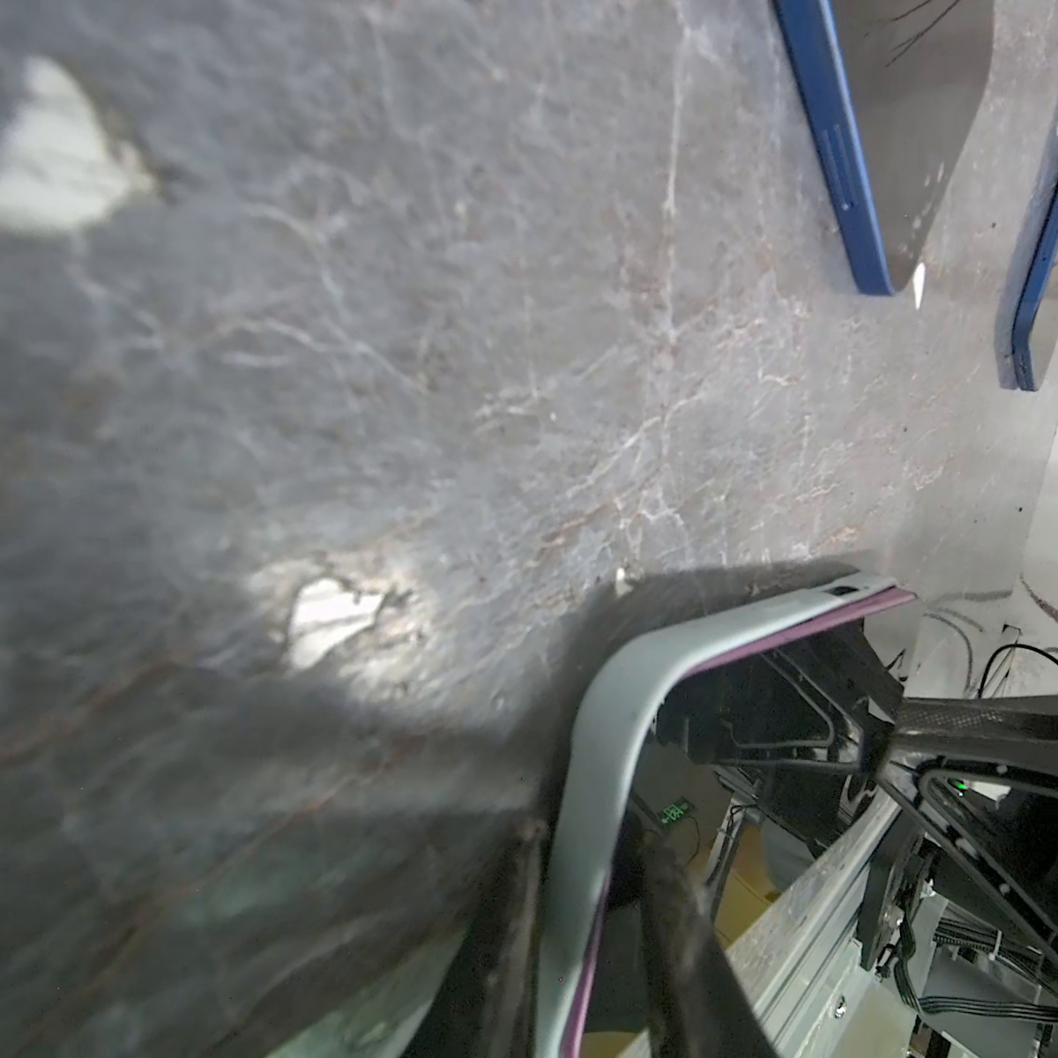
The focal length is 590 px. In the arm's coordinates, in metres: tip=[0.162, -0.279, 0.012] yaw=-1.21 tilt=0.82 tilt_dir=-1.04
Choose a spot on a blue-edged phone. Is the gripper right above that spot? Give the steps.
Blue-edged phone: pixel (888, 60)
Spot straight below the gripper: (576, 863)
Error right in the picture ~ 0.081 m
Error up in the picture ~ 0.118 m
Picture right, in the arm's axes = (cos(yaw), sin(yaw)) = (cos(-1.21), sin(-1.21)) = (0.353, -0.936)
Picture up, in the arm's axes = (-sin(yaw), cos(yaw)) = (0.936, 0.353)
Move = error right * picture right + error up * picture up = 0.081 * (0.353, -0.936) + 0.118 * (0.936, 0.353) = (0.139, -0.034) m
Target = tip + move = (0.162, -0.279) + (0.139, -0.034) = (0.301, -0.313) m
Length of the move = sqrt(0.139**2 + (-0.034)**2) = 0.143 m
Lined up (within 0.02 m)? 0.143 >= 0.02, so no
